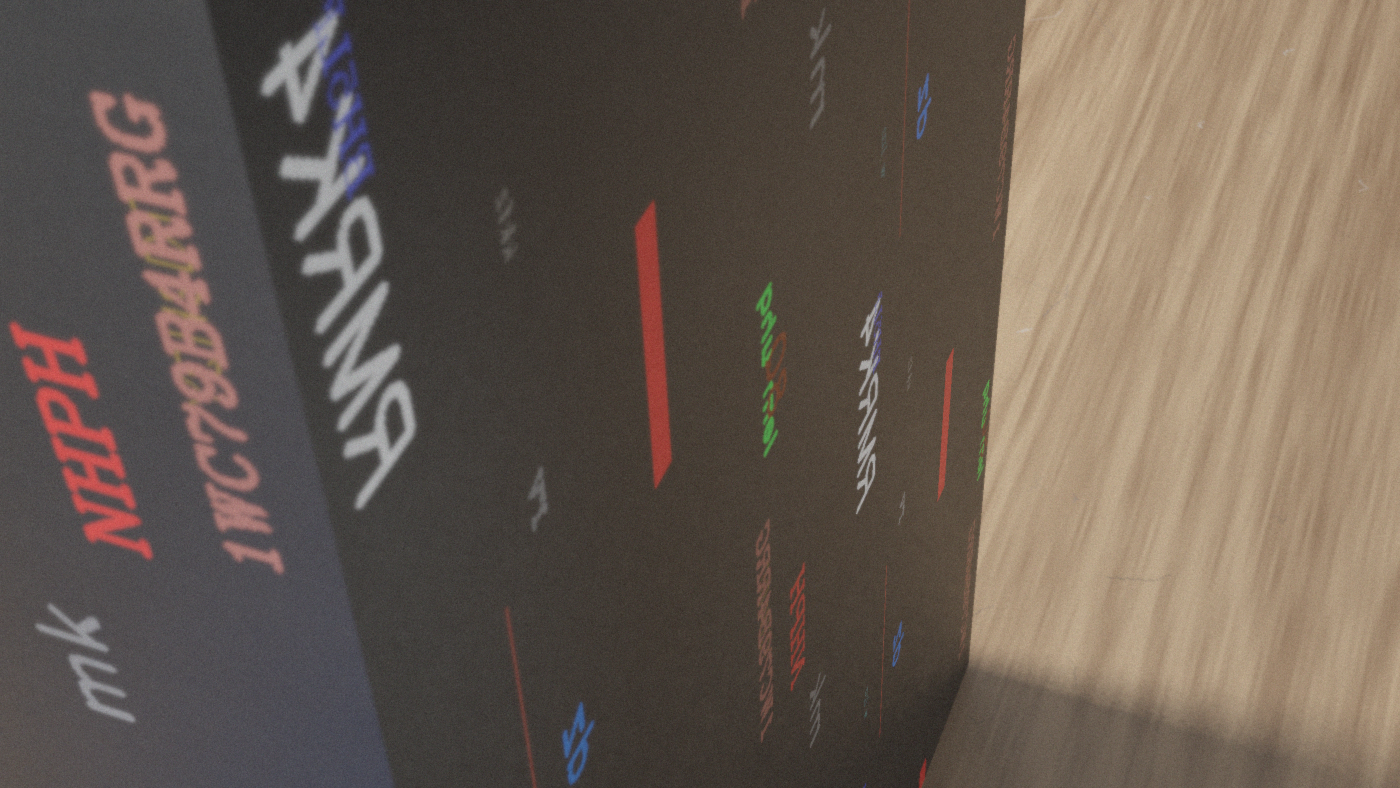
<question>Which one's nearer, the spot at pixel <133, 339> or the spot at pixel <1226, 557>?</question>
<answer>spot at pixel <133, 339></answer>
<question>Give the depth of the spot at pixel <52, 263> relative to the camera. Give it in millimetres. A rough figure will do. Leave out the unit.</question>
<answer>119</answer>
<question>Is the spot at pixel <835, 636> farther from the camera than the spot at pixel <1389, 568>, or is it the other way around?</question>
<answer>spot at pixel <1389, 568></answer>
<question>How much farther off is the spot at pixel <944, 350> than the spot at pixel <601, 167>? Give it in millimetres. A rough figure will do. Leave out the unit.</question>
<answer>150</answer>
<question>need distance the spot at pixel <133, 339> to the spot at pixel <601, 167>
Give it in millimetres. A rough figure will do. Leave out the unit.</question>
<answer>46</answer>
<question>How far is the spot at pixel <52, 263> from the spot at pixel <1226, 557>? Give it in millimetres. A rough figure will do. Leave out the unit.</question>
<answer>349</answer>
